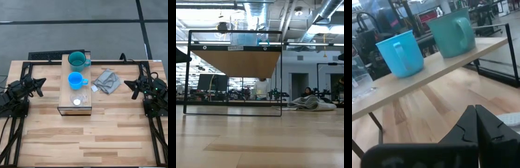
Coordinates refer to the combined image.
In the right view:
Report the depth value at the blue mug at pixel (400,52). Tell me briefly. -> Roughly 0.311m.
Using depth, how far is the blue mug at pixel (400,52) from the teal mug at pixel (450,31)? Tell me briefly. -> Straight line: 0.119m.
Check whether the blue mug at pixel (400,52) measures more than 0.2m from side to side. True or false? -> False.
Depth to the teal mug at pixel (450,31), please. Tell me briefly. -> About 0.342m.
